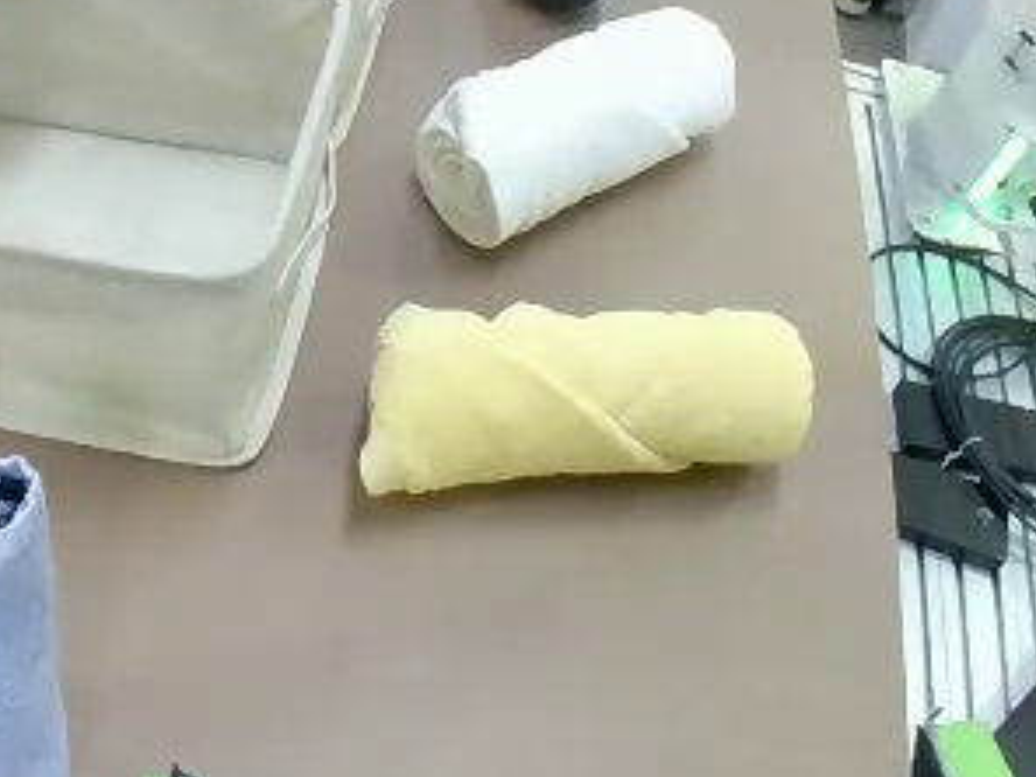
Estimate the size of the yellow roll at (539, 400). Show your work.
True size ≈ 21.4 cm
Edge pixels: (372, 400), (810, 400)
Size in pixels = 810 - 372 = 438 px
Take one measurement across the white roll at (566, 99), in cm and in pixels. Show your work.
True size ≈ 8.7 cm
Edge pixels: (542, 52), (610, 186)
Size in pixels = sqrt((610 - 542)^2 + (186 - 52)^2) = 150 px
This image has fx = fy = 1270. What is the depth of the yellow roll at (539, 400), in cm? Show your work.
Depth = focal length * true size / size in pixels = 1270 * 21.4 / 438 = 62.1 cm
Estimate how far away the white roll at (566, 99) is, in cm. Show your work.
Depth = focal length * true size / size in pixels = 1270 * 8.7 / 150 = 73.7 cm
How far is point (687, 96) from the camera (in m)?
0.737
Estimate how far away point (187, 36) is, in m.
0.656
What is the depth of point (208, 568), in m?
0.574
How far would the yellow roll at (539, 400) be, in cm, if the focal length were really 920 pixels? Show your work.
Depth = focal length * true size / size in pixels = 920 * 21.4 / 438 = 44.9 cm
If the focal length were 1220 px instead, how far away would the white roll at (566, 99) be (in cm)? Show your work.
Depth = focal length * true size / size in pixels = 1220 * 8.7 / 150 = 70.8 cm
